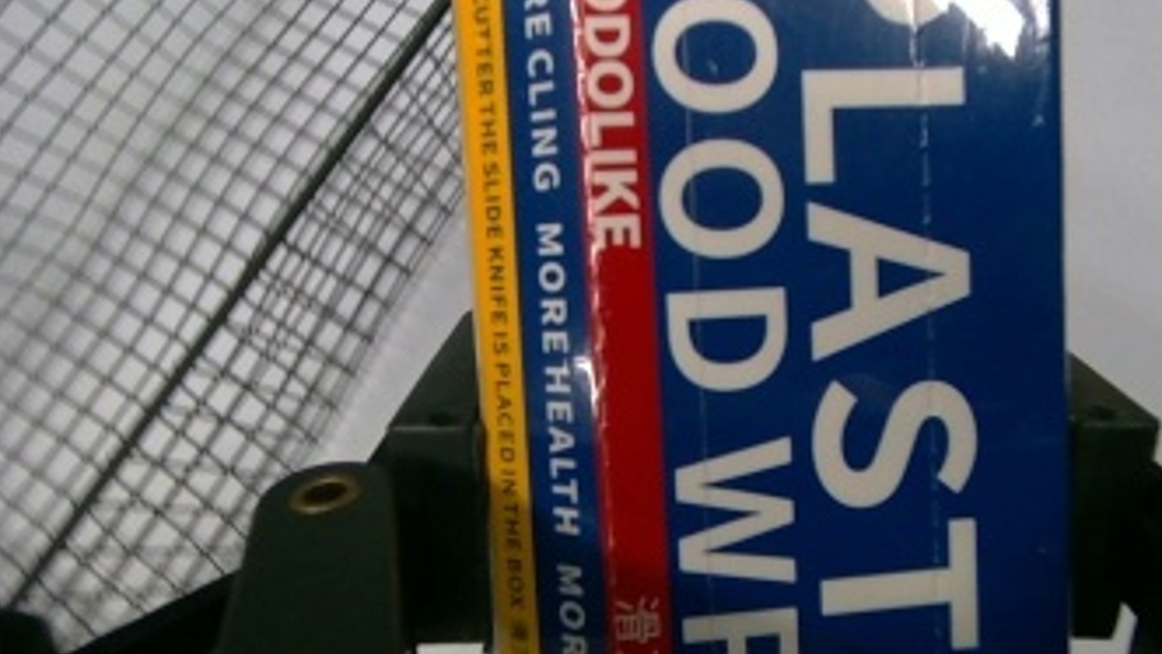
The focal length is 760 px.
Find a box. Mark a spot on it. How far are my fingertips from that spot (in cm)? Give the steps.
Where the fingertips would meet: at (727, 337), depth ≈ 11.2 cm
Box: at (803, 278), depth ≈ 6.8 cm
Ahead = object depth - fingertip depth = 6.8 - 11.2 = -4.4 cm
Right of the fingertips ≈ 0.3 cm
Down from the fingertips ≈ -0.8 cm
Total distance = sqrt(ahead^2 + right^2 + down^2) = sqrt((-4.4)^2 + 0.3^2 + (-0.8)^2) = 4.5 cm
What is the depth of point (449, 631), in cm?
7.3
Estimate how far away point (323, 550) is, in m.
0.060
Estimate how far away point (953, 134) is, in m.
0.068
